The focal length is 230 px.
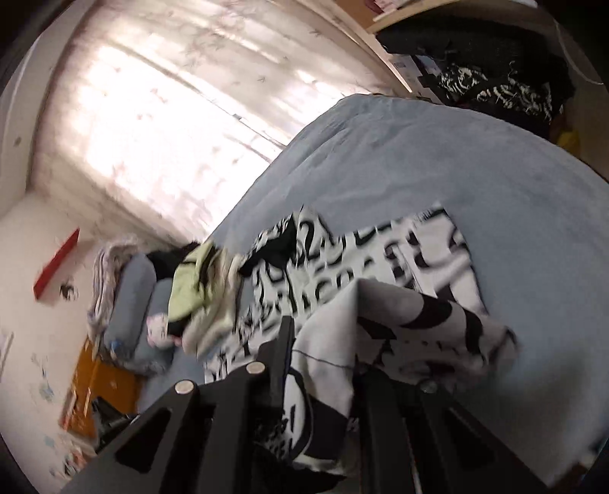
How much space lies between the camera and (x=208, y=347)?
65.2cm

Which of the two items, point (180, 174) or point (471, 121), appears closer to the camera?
point (471, 121)

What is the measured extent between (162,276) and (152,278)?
0.132 metres

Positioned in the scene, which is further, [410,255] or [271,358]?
[410,255]

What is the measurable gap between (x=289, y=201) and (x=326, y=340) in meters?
0.720

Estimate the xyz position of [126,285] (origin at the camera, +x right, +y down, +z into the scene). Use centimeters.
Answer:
(-97.1, 13.3, 99.8)

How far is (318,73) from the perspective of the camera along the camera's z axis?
3.096 ft

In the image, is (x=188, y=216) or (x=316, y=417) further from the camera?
(x=188, y=216)

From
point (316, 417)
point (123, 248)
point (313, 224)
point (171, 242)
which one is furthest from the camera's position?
point (171, 242)

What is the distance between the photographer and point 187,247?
1490mm

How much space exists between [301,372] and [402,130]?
0.612m

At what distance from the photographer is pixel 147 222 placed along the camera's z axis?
1405 mm

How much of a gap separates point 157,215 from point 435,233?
1.687 m

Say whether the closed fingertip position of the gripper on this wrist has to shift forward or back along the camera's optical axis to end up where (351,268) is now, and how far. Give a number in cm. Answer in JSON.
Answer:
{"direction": "forward", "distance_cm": 26.7}

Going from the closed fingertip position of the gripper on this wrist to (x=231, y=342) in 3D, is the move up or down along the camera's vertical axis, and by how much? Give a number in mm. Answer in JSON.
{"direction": "down", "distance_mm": 175}

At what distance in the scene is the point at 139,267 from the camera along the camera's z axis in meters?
1.112

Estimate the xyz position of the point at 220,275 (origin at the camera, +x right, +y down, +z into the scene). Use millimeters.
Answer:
(-260, 43, 689)

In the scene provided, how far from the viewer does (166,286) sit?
118.9 cm

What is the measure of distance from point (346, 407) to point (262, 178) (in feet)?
4.257

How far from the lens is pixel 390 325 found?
94 millimetres

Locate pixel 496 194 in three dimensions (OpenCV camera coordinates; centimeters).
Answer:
(27.2, -9.5, 23.8)

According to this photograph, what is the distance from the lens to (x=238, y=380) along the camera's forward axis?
0.072m

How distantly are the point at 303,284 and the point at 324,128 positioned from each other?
0.752 m

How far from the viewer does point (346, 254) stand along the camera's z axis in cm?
42.3

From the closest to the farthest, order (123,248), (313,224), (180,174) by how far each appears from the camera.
(313,224), (123,248), (180,174)

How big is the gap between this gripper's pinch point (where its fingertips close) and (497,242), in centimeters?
25.8

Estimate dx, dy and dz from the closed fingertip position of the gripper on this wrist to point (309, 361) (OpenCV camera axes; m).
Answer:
(0.000, -0.002, -0.054)
